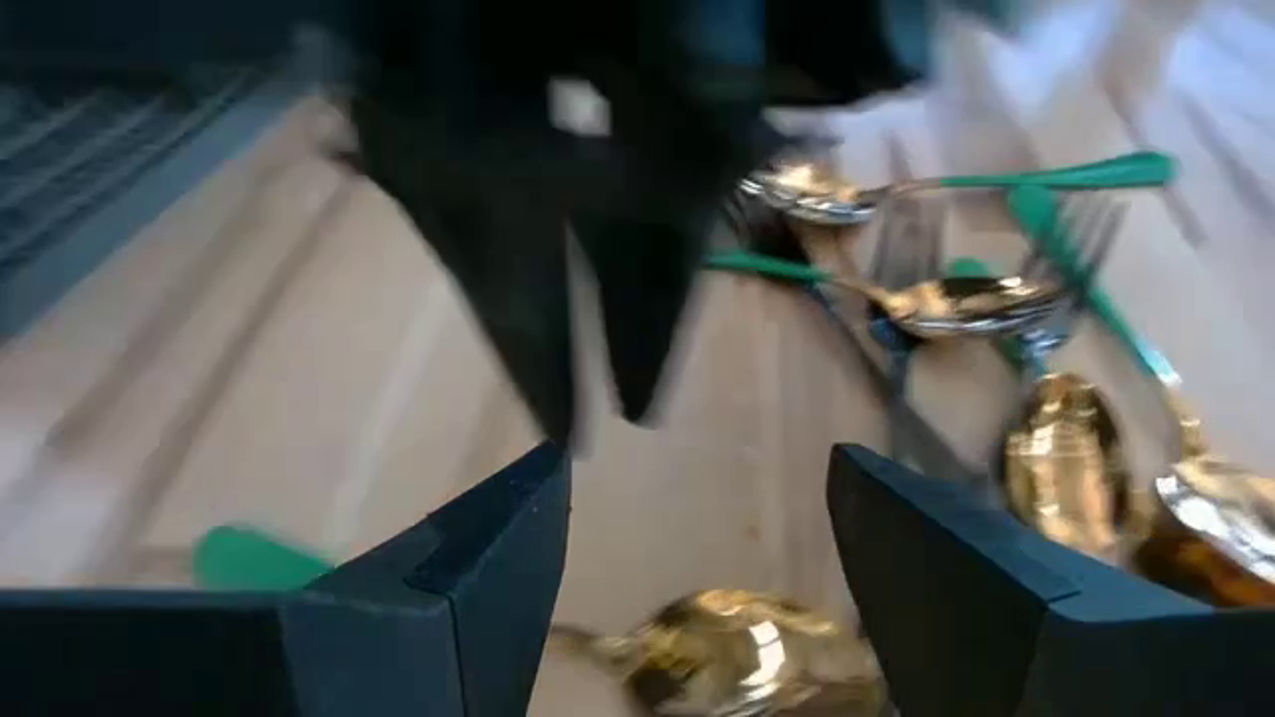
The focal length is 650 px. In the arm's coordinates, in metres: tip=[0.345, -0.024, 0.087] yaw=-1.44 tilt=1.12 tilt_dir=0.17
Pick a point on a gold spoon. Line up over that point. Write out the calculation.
Gold spoon: pixel (748, 648)
Spot straight below the gripper: (709, 627)
Offset right in the image: about 0.008 m
Offset up in the image: about -0.005 m
Image right, in the arm's axes = (cos(yaw), sin(yaw)) = (cos(-1.44), sin(-1.44)) = (0.130, -0.991)
Image up, in the arm's axes = (-sin(yaw), cos(yaw)) = (0.991, 0.130)
Move = offset right * image right + offset up * image up = 0.008 * (0.130, -0.991) + (-0.005) * (0.991, 0.130) = (-0.004, -0.009) m
New position = tip + move = (0.345, -0.024) + (-0.004, -0.009) = (0.341, -0.033) m
Length of the move = sqrt((-0.004)^2 + (-0.009)^2) = 0.010 m
Already lined up (within 0.02 m)? 0.010 < 0.02, so yes
